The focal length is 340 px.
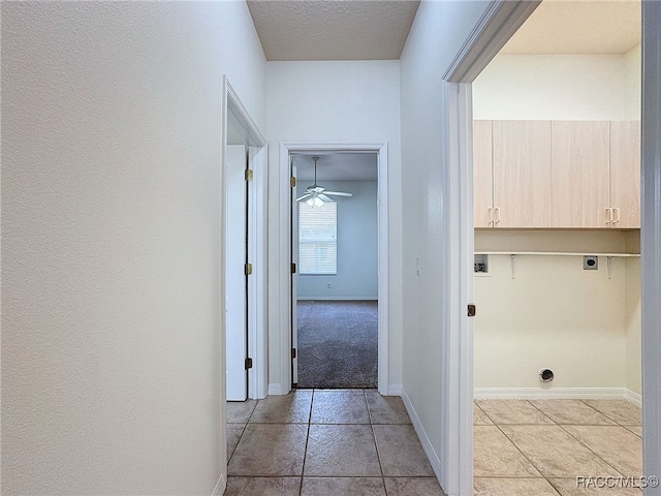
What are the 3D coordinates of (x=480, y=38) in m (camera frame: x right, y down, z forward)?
(0.59, -0.82, 1.33)

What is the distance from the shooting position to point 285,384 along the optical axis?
2820 millimetres

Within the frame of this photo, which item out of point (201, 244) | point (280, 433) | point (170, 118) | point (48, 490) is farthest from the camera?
point (280, 433)

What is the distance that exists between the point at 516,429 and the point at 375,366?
4.77 ft

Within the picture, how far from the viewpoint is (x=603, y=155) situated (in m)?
2.57

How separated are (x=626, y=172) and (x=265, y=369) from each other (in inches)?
124

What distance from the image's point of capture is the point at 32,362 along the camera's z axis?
2.04ft

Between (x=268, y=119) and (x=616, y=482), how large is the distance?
3.27 meters

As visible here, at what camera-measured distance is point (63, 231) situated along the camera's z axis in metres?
0.69

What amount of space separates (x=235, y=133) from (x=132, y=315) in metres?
1.83

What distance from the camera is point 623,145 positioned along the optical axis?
2557 millimetres

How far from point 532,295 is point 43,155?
3.17 meters

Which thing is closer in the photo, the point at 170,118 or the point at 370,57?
the point at 170,118

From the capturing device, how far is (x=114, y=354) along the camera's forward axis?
0.85 m

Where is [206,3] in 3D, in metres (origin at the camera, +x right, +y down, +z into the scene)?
(-0.54, -1.06, 1.47)

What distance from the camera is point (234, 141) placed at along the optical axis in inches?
103

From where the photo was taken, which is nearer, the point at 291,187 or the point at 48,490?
the point at 48,490

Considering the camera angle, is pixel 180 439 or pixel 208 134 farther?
pixel 208 134

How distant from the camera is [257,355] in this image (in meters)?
2.69

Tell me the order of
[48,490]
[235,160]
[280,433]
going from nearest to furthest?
[48,490], [280,433], [235,160]

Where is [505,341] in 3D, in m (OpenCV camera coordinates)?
(1.46, 0.78, 2.84)

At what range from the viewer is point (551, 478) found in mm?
1827

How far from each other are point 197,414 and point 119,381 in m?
0.63
